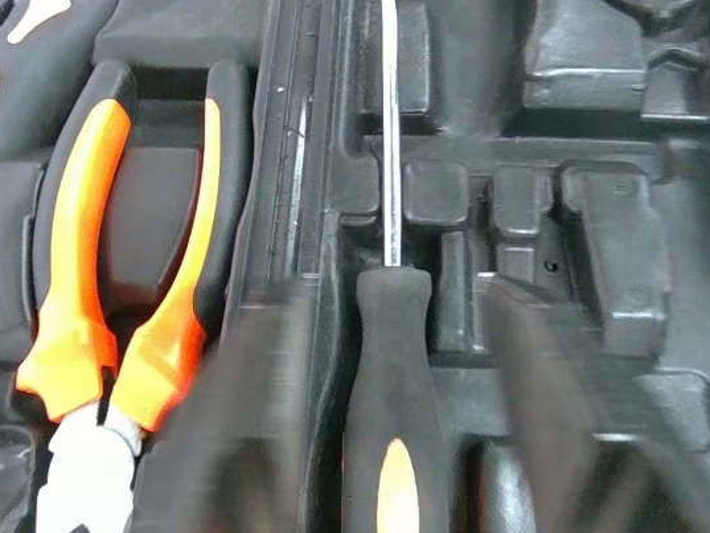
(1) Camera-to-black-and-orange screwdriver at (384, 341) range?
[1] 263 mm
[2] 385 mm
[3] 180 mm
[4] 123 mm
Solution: 4
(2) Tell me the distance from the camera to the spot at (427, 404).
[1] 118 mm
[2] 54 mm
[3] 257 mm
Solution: 1
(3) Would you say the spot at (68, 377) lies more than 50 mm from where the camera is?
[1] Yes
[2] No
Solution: 1
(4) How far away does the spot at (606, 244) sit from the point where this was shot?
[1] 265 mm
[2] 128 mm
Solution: 2
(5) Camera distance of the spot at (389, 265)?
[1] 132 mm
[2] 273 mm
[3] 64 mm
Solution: 1
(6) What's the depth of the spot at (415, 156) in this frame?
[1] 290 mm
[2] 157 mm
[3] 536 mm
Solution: 2
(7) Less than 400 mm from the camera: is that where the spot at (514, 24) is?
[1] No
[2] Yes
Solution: 2
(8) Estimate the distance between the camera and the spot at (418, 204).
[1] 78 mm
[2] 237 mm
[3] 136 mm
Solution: 3
